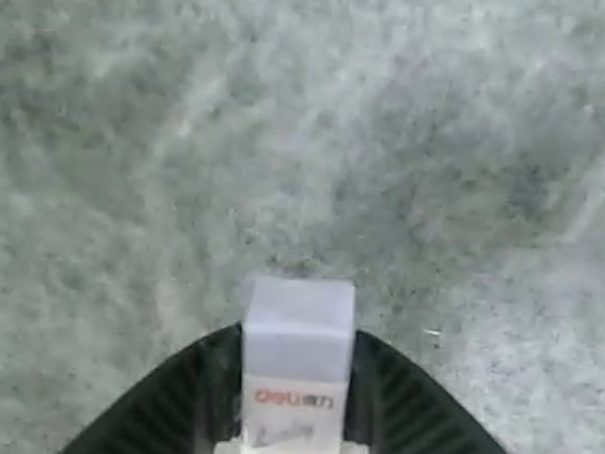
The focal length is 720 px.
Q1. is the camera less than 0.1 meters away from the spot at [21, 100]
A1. no

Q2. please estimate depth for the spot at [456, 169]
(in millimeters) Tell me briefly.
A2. The spot at [456, 169] sits 141 millimeters from the camera.

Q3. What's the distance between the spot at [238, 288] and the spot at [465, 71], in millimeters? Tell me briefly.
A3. Measured in 3D, the distance from the spot at [238, 288] to the spot at [465, 71] is 63 millimeters.

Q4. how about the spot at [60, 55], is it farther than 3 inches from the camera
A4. yes

